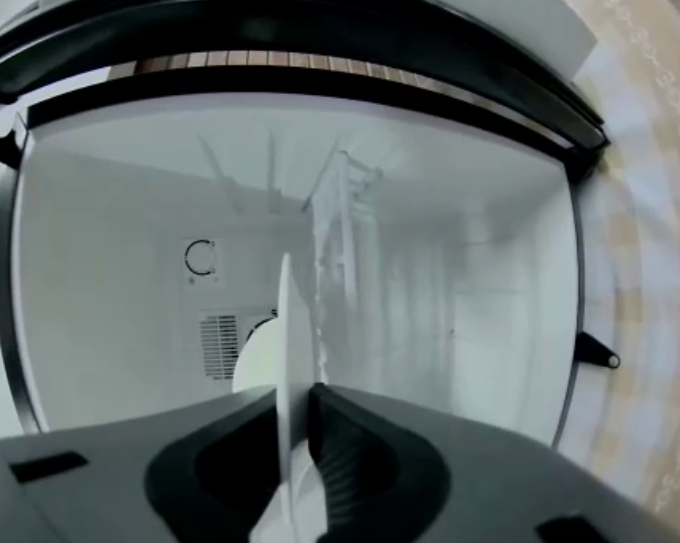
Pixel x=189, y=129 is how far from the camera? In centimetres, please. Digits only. 10.0
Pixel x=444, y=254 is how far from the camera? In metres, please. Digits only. 0.347
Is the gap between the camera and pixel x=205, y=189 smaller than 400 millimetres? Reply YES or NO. YES
